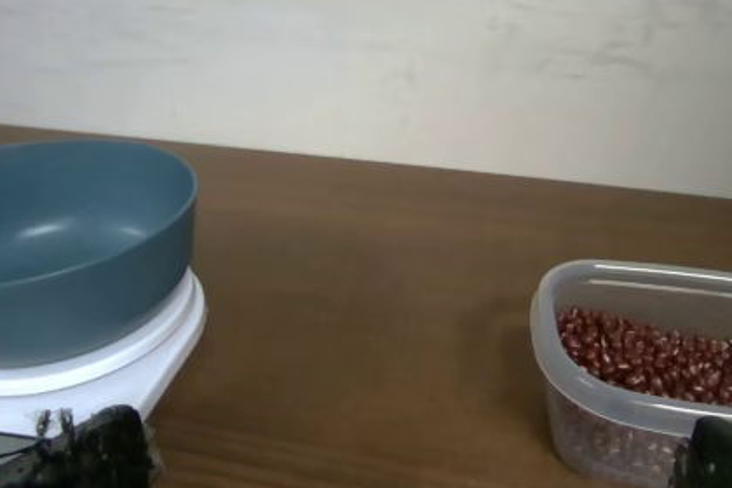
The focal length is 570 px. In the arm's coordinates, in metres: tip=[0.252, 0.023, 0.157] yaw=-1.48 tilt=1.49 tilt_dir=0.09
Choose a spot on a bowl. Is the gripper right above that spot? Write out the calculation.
Bowl: at (32, 234)
Going straight down, the gripper lands: below the picture
Offset right in the picture: about -0.249 m
Offset up in the picture: about 0.249 m
Picture right, in the arm's axes = (cos(yaw), sin(yaw)) = (cos(-1.48), sin(-1.48)) = (0.091, -0.996)
Picture up, in the arm's axes = (-sin(yaw), cos(yaw)) = (0.996, 0.091)
Move = offset right * picture right + offset up * picture up = -0.249 * (0.091, -0.996) + 0.249 * (0.996, 0.091) = (0.225, 0.271) m
Target = tip + move = (0.252, 0.023) + (0.225, 0.271) = (0.477, 0.294) m
Distance to move = sqrt(0.225^2 + 0.271^2) = 0.352 m
Lined up (within 0.02 m)? 0.352 >= 0.02, so no
